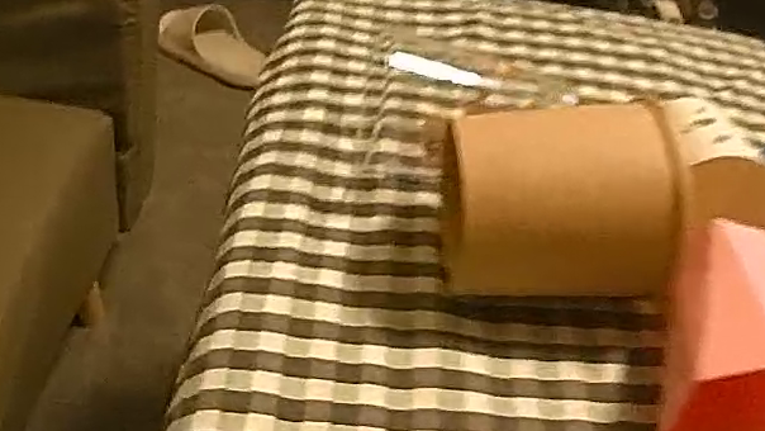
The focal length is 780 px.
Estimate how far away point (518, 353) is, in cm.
30.8
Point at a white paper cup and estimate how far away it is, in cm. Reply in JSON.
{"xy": [732, 184], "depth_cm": 30.0}
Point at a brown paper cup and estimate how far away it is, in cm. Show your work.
Pixel: (557, 200)
Endpoints: (562, 108), (562, 295)
Span in pixels = 295 - 108 = 187 px
Real span: about 7.3 cm
Distance from the camera = focal length * real span / span in pixels = 780 * 7.3 / 187 = 30.4 cm
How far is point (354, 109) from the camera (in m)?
0.42
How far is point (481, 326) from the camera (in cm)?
31.7
